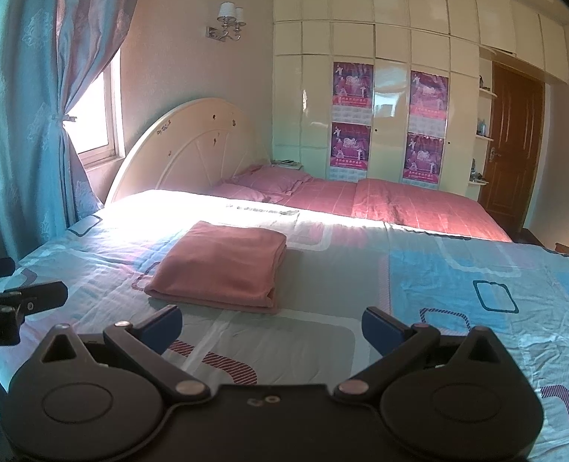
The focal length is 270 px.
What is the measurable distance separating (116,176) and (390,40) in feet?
8.602

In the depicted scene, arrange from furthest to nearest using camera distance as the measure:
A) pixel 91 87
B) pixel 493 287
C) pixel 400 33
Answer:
pixel 400 33, pixel 91 87, pixel 493 287

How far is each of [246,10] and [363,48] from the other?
1.155m

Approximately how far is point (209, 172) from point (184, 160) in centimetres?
28.5

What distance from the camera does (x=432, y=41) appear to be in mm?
1976

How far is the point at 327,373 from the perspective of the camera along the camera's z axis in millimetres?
343

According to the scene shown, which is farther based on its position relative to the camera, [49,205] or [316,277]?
[49,205]

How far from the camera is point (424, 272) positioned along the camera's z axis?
0.569m

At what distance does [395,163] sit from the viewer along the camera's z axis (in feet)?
8.561

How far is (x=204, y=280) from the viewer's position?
47.7cm

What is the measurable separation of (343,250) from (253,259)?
0.738ft

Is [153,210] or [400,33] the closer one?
[153,210]

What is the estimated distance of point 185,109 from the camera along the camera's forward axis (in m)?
1.357

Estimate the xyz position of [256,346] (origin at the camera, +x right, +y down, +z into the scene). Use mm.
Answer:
(-41, 170, 385)

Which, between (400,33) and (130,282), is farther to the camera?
(400,33)

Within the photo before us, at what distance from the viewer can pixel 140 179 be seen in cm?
115.1

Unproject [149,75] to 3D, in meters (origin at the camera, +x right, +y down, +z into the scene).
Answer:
(-0.667, -0.799, 1.129)

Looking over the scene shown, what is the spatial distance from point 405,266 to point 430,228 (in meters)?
0.865

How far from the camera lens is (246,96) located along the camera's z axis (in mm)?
2150

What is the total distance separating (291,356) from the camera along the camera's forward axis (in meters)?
0.370

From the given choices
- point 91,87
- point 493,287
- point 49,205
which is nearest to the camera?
point 493,287

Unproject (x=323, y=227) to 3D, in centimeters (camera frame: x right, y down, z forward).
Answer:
(10.7, -1.1, 75.9)

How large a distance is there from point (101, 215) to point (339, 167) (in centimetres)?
240.0
